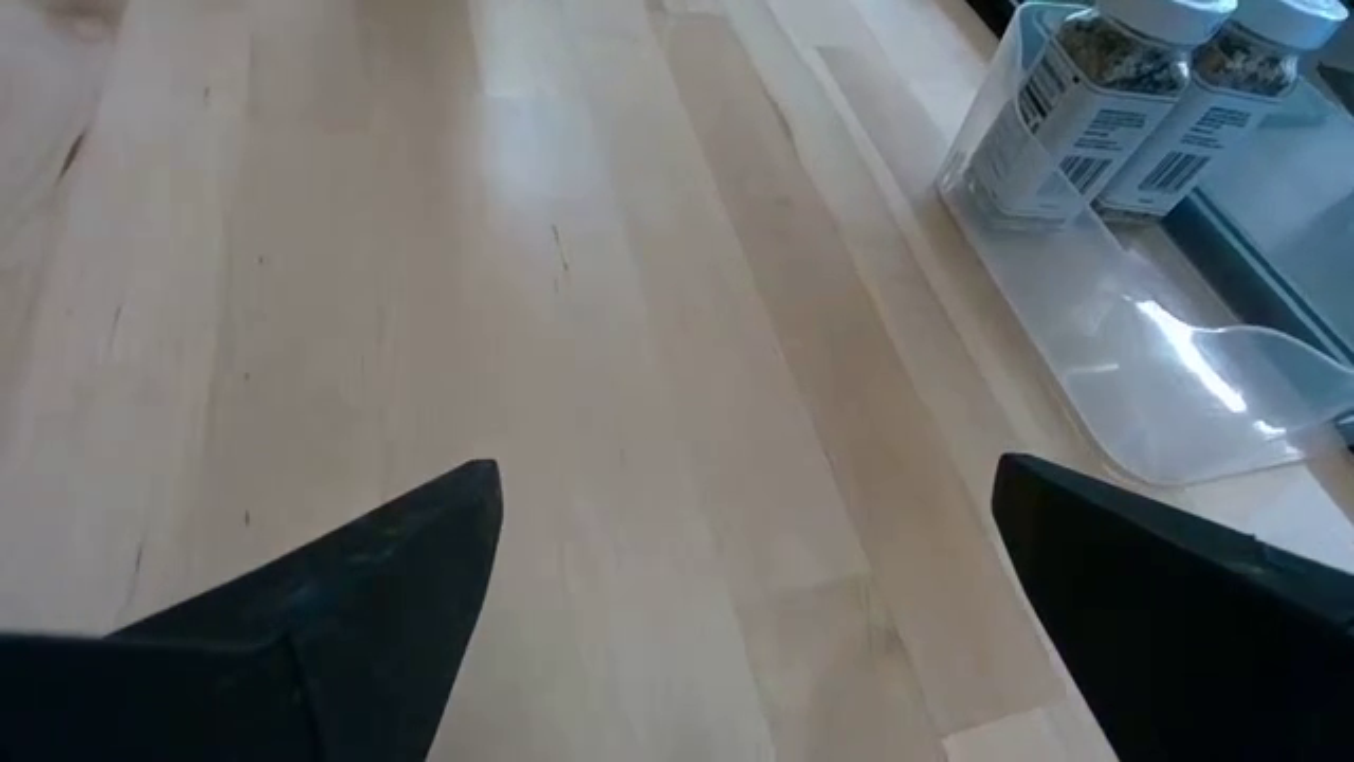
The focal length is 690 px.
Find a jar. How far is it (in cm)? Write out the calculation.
Location: (1107, 81)
Opposite edges: (1038, 58), (1148, 135)
Span in the image = sqrt((1148 - 1038)^2 + (135 - 58)^2) = 134 px
Physical span: about 5.4 cm
Distance = focal length * physical span / span in the image = 690 * 5.4 / 134 = 27.8 cm
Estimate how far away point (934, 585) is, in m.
0.216
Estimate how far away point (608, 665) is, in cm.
18.3
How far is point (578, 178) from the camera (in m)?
0.287
